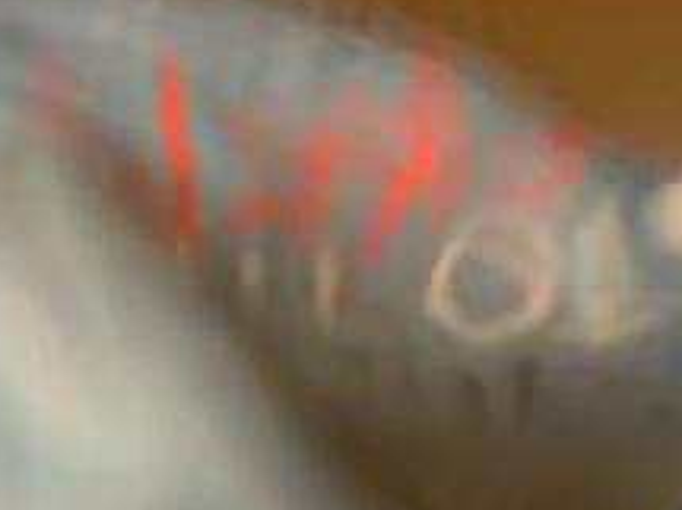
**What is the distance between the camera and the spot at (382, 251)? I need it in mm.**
I'd say 324 millimetres.

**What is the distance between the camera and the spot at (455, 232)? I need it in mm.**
I'd say 318 millimetres.

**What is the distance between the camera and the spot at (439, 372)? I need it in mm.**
I'd say 313 millimetres.

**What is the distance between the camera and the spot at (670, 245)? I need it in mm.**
I'd say 297 millimetres.

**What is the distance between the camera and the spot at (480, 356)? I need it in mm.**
I'd say 309 millimetres.

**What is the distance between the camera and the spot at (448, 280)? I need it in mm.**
I'd say 316 millimetres.

